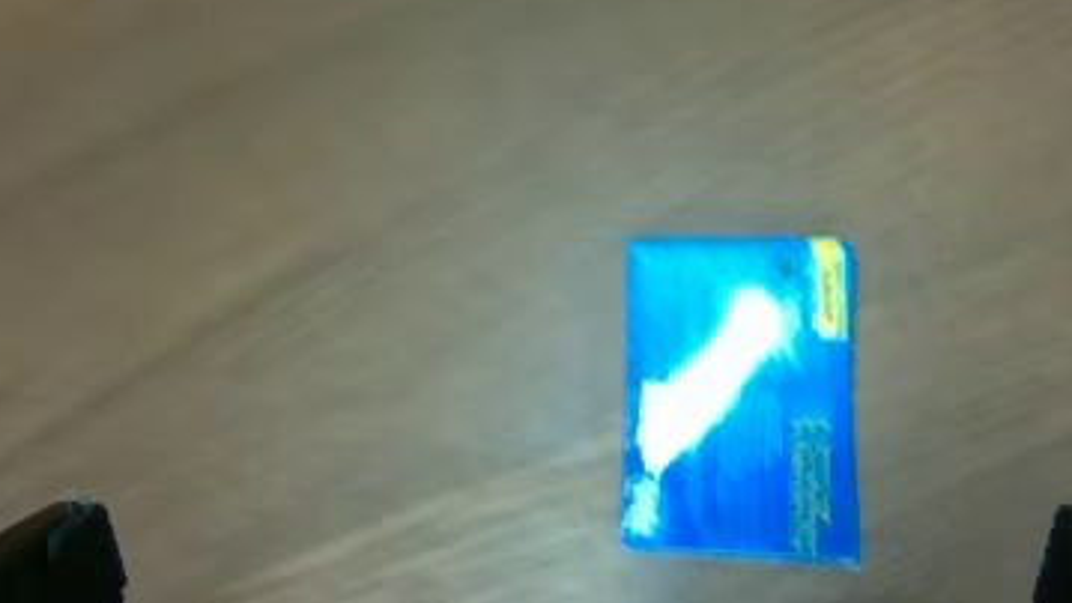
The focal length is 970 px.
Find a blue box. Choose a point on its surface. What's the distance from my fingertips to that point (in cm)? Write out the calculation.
Where the fingertips would meet: at (562, 557), depth ≈ 9.5 cm
Blue box: at (742, 300), depth ≈ 35.9 cm
Ahead = object depth − fingertip depth = 35.9 − 9.5 = 26.4 cm
Right of the fingertips ≈ 6.6 cm
Down from the fingertips ≈ 0.1 cm
Distance = √(ahead² + right² + down²) = √(26.4² + 6.6² + 0.1²) = 27.2 cm
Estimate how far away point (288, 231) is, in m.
0.43
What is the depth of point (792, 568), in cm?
35.7
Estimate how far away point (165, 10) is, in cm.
47.2
